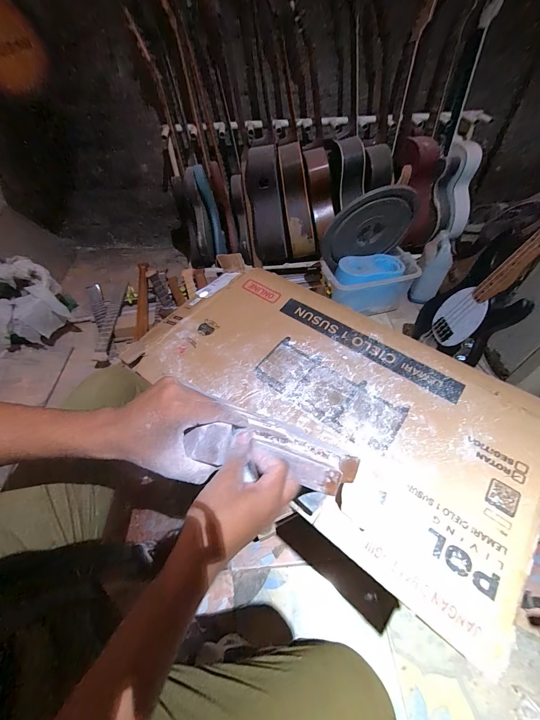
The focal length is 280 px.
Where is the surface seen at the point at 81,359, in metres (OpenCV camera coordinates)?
(-0.880, -0.004, 1.317)

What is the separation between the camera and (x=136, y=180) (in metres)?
1.55

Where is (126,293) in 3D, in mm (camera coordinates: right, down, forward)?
(-715, -330, 1409)

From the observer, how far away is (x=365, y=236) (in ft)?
4.08

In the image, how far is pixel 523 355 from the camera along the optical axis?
1.07 m

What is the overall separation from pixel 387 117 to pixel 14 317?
178.9cm

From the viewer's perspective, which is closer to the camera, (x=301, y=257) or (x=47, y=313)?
(x=47, y=313)

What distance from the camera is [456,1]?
0.98 metres

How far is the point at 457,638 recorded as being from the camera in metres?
0.42

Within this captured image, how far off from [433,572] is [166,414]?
20.41 inches

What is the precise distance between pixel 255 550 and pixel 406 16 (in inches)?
74.79

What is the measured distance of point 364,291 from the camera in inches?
50.38

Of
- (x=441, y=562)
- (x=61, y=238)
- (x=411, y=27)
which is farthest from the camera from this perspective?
(x=61, y=238)

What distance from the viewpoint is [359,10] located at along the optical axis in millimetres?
984

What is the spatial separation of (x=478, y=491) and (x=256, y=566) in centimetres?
63.8

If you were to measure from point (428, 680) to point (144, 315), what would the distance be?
5.100 ft

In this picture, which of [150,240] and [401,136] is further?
[150,240]

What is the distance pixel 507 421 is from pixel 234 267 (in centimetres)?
85.6

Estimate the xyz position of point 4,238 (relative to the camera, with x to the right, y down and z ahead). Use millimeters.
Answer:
(-1557, -714, 1657)

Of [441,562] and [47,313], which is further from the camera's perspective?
[47,313]

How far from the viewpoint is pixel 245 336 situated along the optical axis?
810 mm

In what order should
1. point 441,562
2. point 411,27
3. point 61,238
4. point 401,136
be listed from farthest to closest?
point 61,238
point 401,136
point 411,27
point 441,562

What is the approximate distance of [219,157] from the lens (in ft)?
4.40
